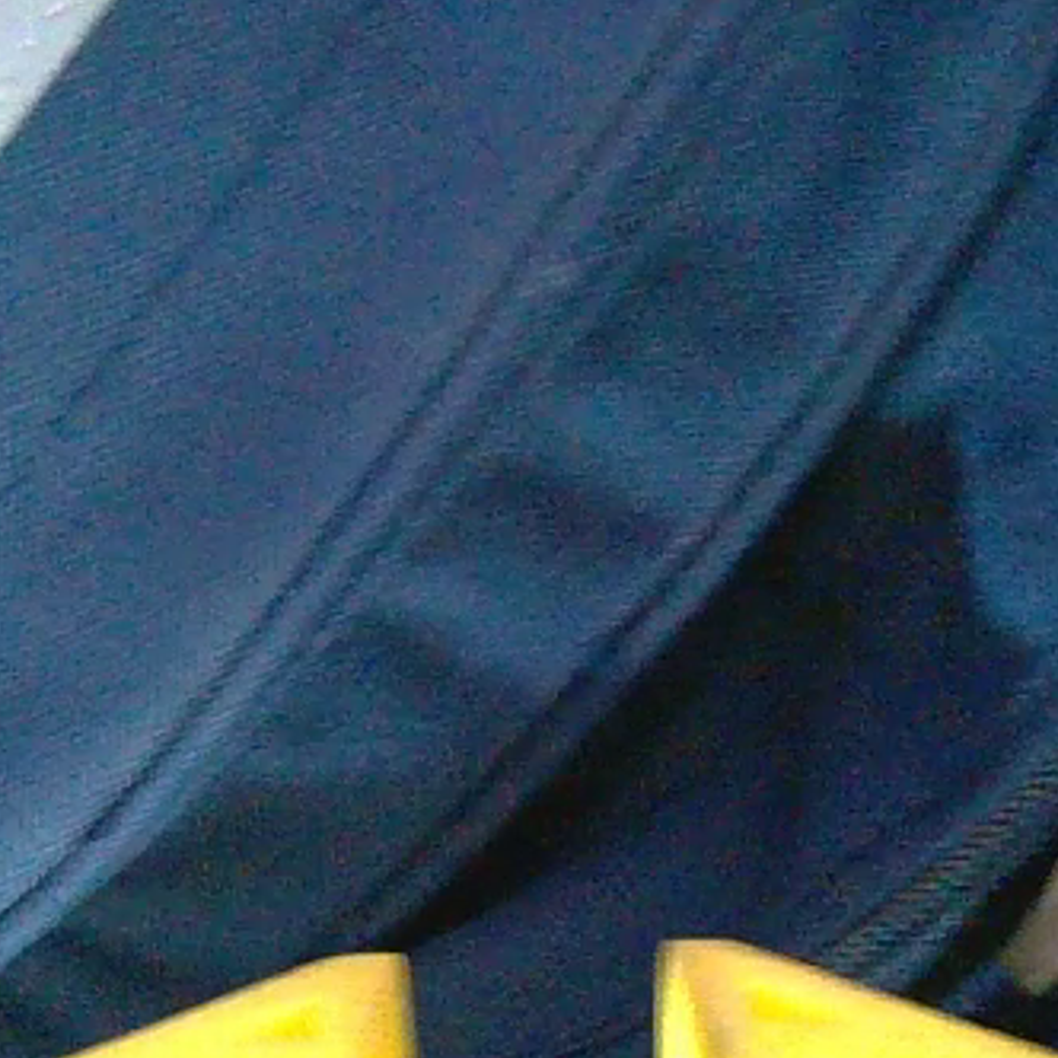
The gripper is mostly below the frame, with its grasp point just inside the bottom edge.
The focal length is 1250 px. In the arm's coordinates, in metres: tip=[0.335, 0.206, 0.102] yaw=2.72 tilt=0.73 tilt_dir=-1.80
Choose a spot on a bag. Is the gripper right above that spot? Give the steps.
Bag: at (74, 183)
Spot straight below the gripper: (595, 972)
Gap right in the picture ≈ -0.037 m
Gap up in the picture ≈ 0.068 m
Picture right, in the arm's axes = (cos(yaw), sin(yaw)) = (cos(2.72), sin(2.72)) = (-0.912, 0.409)
Picture up, in the arm's axes = (-sin(yaw), cos(yaw)) = (-0.409, -0.912)
Move = gap right × picture right + gap up × picture up = -0.037 × (-0.912, 0.409) + 0.068 × (-0.409, -0.912) = (0.006, -0.077) m
New position = tip + move = (0.335, 0.206) + (0.006, -0.077) = (0.341, 0.129) m
Length of the move = √(0.006² + (-0.077)²) = 0.077 m
Lined up (within 0.02 m)? 0.077 ≥ 0.02, so no
